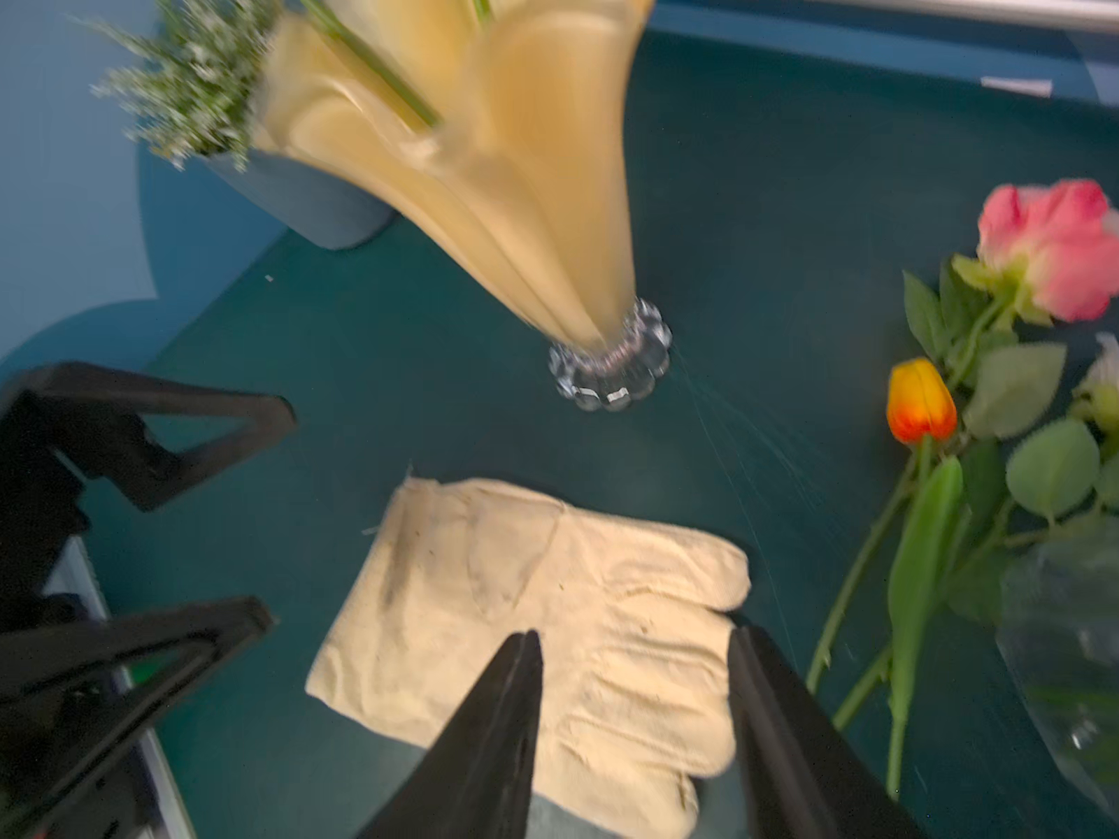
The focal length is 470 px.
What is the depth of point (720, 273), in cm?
37.6
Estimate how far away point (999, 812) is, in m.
0.209
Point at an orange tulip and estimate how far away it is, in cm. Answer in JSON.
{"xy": [920, 406], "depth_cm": 26.3}
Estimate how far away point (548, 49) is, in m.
0.137
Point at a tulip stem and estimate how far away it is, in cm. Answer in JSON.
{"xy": [901, 493], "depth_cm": 27.4}
